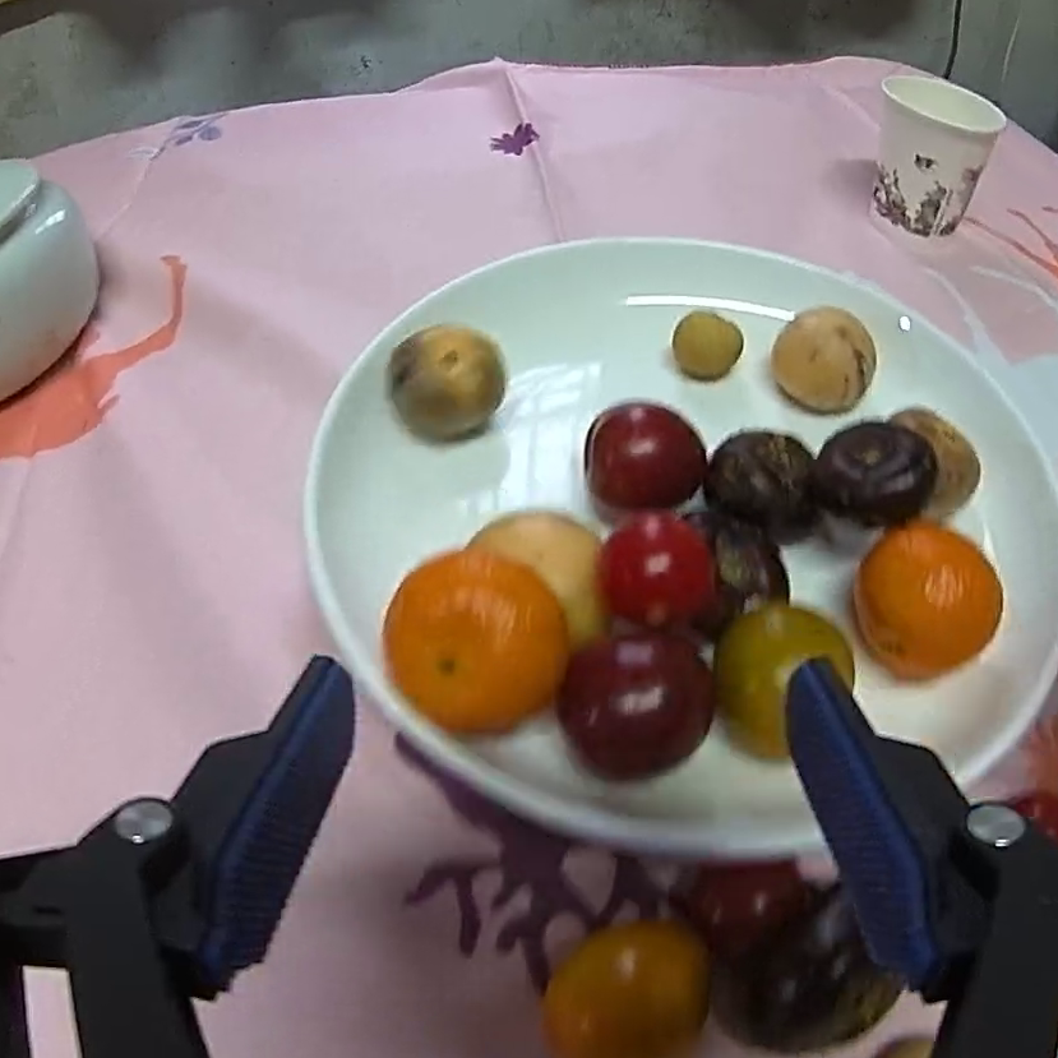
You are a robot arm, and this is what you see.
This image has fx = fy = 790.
Sweeping upward from the bottom border of the picture, would the orange fruit at (x=471, y=629) be reached after the paper cup at (x=938, y=133)?
[A] no [B] yes
Answer:
A
In a depth map from this camera where larger values mean farther, would the orange fruit at (x=471, y=629) have a larger value than the paper cup at (x=938, y=133)?
[A] no [B] yes
Answer:
A
Which piece, left or right, would the orange fruit at (x=471, y=629) land in if the picture were sliced top to bottom at a point between the orange fruit at (x=471, y=629) and the paper cup at (x=938, y=133)?
[A] left [B] right
Answer:
A
To nest the orange fruit at (x=471, y=629) onto the paper cup at (x=938, y=133), which horizontal direction must the orange fruit at (x=471, y=629) move as the camera sees it: left or right?
[A] left [B] right
Answer:
B
If the gripper ignored the item closer to the image's bottom edge, which of the orange fruit at (x=471, y=629) or the paper cup at (x=938, y=133) would it pick?
[A] the orange fruit [B] the paper cup
Answer:
B
Which of the paper cup at (x=938, y=133) or the orange fruit at (x=471, y=629) would a ball rolled straight from the camera at constant speed take longer to hit, if aimed at each in turn?
[A] the paper cup [B] the orange fruit
Answer:
A
